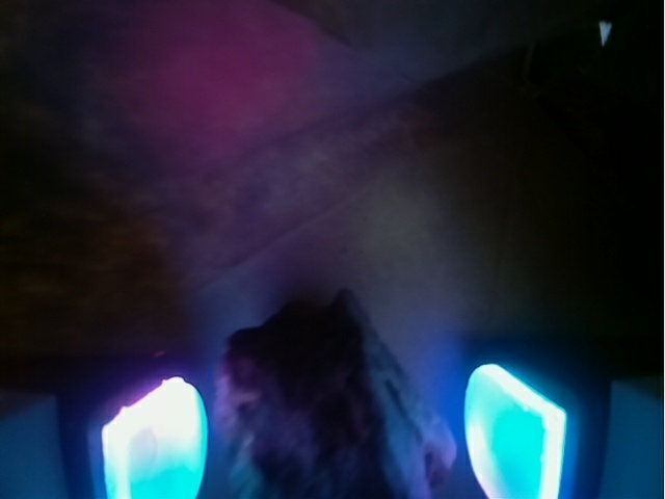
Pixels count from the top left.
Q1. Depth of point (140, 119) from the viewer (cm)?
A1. 9.8 centimeters.

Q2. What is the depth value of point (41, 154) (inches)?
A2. 3.7 inches.

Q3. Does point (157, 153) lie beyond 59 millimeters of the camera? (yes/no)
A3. Yes.

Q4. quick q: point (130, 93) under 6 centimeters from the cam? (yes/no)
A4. No.

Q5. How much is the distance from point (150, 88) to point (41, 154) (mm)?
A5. 37 millimeters.

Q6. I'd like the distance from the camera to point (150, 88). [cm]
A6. 9.7 centimeters.

